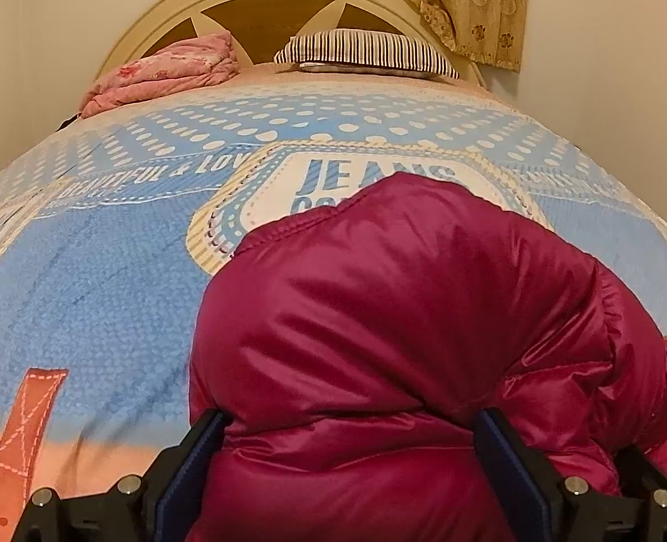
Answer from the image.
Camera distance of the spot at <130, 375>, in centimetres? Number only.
15.5
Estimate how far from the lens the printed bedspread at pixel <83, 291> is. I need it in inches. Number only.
8.1
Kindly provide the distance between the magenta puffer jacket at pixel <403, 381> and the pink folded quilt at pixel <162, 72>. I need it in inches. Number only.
49.1
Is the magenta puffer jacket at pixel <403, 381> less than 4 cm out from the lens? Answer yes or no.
No.
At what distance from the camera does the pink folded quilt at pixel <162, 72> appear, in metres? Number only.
0.919
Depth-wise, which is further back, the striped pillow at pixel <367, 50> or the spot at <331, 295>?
striped pillow at pixel <367, 50>
